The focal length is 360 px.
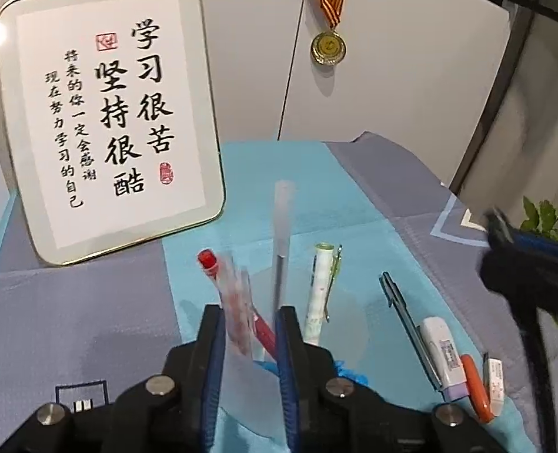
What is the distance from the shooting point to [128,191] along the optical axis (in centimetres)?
29.8

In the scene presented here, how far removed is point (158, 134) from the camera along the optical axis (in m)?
0.301

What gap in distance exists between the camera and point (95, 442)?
61 mm

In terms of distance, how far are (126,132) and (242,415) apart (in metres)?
0.244

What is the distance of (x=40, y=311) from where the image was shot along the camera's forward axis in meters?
0.241

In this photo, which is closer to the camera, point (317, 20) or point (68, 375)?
point (68, 375)

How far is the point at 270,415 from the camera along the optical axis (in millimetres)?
221

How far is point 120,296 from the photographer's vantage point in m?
0.272

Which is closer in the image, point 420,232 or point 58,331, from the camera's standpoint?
point 58,331

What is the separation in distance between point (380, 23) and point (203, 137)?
477 millimetres

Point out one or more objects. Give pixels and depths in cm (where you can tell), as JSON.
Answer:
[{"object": "frosted clear pen", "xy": [280, 247]}, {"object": "red pen", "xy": [208, 261]}, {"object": "white patterned pen", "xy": [320, 291], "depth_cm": 19.2}, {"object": "white cabinet", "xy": [400, 78], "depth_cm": 68.1}, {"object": "translucent pen cup", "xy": [253, 372]}, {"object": "blue-grey cloth", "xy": [77, 329], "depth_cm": 23.9}]

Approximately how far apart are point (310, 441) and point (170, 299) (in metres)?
0.235

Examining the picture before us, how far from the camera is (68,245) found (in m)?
0.276

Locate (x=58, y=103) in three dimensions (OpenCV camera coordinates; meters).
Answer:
(-0.178, -0.101, 0.242)

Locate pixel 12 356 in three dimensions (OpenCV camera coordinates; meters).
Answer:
(-0.200, 0.099, 0.204)

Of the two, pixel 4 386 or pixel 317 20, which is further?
pixel 317 20

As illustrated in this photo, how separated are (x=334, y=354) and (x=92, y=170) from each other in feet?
0.823

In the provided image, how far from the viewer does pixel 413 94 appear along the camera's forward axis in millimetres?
717
